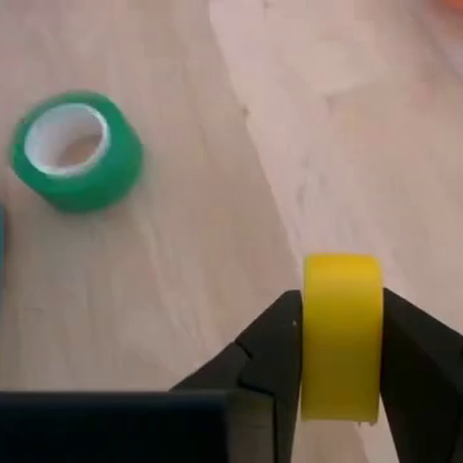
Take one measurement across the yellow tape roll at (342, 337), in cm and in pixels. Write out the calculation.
True size: about 3.6 cm
Edge pixels: (341, 419), (343, 254)
Size in the image = sqrt((343 - 341)^2 + (419 - 254)^2) = 165 px
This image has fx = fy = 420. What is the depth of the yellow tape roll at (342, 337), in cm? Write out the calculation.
Depth = focal length * true size / size in the image = 420 * 3.6 / 165 = 9.2 cm
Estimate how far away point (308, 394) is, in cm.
8.9
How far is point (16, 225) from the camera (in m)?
0.224
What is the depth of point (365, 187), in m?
0.225
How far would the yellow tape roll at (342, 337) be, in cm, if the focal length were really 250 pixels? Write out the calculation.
Depth = focal length * true size / size in the image = 250 * 3.6 / 165 = 5.5 cm
